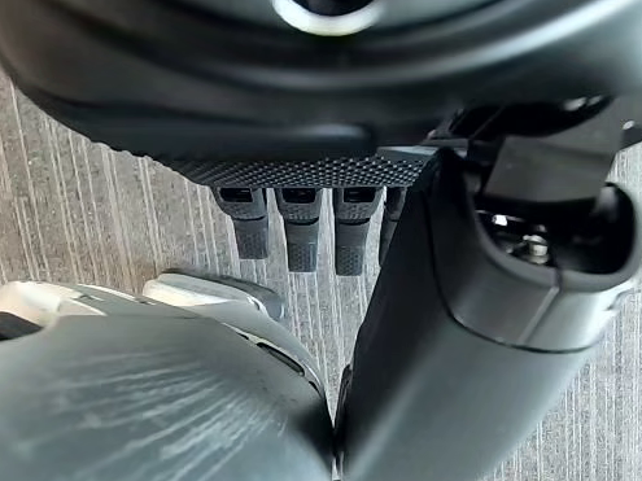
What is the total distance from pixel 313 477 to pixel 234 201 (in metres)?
0.089

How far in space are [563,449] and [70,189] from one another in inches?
35.23

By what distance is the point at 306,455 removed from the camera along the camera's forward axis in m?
0.097

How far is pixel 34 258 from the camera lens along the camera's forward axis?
59.7 cm

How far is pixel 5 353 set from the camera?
6.3 cm

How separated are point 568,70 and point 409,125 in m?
0.020

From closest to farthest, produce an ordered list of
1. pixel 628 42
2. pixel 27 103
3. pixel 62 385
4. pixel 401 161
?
pixel 628 42, pixel 62 385, pixel 401 161, pixel 27 103

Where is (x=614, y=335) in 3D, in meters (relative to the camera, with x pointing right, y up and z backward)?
(0.482, -0.156, -0.629)

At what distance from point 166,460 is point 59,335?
0.107 feet

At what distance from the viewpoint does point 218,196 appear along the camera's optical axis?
0.133m

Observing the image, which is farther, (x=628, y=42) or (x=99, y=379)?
(x=99, y=379)

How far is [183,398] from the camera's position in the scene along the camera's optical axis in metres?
0.084

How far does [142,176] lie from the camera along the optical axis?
585mm

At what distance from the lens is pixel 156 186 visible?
586 mm

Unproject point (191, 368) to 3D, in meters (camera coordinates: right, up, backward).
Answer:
(-0.033, -0.032, -0.098)

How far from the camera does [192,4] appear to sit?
47 mm

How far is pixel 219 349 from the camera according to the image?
11.5cm

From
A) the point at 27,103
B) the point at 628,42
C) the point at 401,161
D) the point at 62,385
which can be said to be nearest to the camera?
the point at 628,42

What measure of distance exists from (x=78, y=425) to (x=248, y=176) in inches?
2.67

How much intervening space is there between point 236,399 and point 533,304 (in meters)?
0.072

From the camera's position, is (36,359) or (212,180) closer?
(36,359)

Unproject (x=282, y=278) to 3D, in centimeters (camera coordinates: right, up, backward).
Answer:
(-5.9, -5.9, -59.8)

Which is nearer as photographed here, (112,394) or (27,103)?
(112,394)
